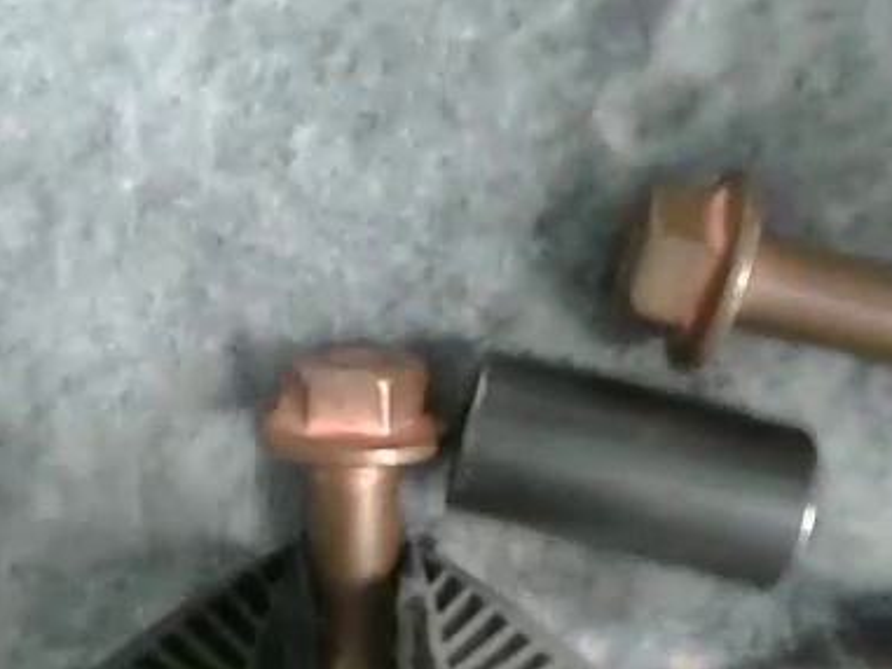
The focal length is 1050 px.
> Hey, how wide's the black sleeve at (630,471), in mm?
17 mm
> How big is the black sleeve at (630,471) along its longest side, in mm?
34 mm
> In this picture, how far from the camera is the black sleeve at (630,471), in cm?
10.2 cm
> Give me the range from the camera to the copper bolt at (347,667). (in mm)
111 mm
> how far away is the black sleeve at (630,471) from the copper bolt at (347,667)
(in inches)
1.4 in
